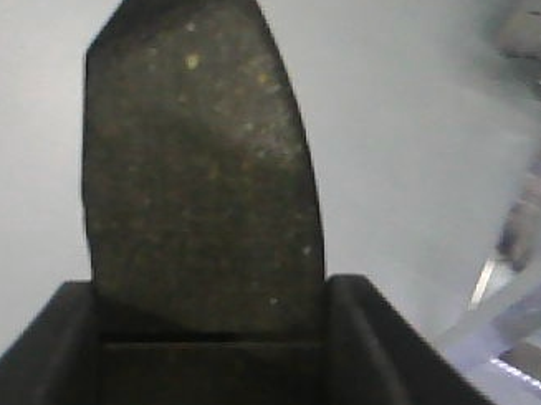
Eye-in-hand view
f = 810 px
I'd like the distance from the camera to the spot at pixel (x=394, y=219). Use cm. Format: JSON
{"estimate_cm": 126.3}
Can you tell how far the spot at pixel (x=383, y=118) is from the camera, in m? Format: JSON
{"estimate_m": 1.334}
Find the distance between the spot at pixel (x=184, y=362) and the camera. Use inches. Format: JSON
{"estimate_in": 4.9}
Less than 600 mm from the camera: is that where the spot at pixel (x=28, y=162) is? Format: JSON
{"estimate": false}
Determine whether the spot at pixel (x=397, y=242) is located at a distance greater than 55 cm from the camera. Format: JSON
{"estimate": true}
